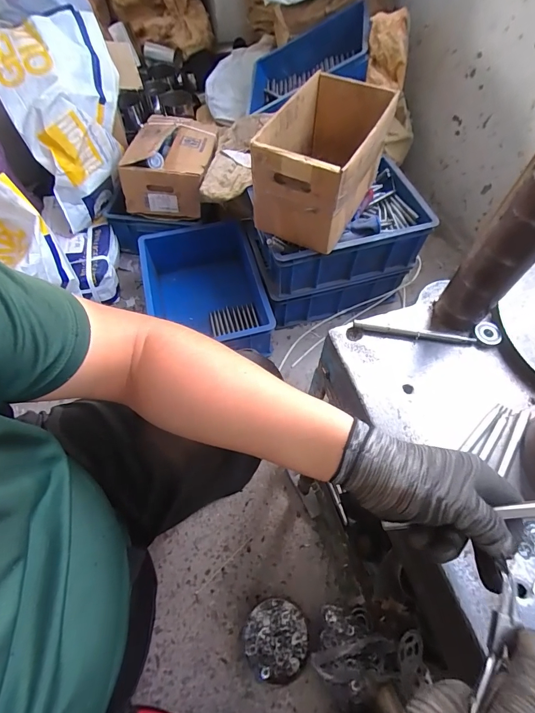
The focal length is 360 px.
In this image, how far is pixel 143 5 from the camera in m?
1.466

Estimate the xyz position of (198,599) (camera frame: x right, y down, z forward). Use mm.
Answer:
(-137, 479, 729)

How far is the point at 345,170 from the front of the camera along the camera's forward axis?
2.027ft

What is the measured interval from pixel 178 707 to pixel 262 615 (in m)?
0.197

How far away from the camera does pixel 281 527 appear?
78.9 cm

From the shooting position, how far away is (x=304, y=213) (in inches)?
28.12

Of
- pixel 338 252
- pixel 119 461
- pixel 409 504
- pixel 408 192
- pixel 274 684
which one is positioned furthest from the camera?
pixel 408 192

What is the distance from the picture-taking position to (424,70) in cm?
116.5

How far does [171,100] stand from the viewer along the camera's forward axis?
1.342 meters

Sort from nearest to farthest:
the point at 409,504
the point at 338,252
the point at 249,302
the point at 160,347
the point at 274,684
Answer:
1. the point at 409,504
2. the point at 160,347
3. the point at 274,684
4. the point at 338,252
5. the point at 249,302

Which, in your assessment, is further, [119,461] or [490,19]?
[490,19]

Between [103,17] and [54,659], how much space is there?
219.1cm

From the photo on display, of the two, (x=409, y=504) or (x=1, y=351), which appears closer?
(x=1, y=351)

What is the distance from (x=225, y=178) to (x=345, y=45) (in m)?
0.704

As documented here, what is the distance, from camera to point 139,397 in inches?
14.46

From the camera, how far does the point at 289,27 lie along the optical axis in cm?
113.7

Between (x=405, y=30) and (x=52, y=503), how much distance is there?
4.387 ft

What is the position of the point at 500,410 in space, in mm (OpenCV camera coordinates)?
(285, 65, 444)

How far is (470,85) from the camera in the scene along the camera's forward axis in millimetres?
1020

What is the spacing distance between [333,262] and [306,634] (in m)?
0.766

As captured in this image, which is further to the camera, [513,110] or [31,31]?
[513,110]

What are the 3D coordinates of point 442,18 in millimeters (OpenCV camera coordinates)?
(536, -1038, 1077)

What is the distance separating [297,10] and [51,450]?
1.435m
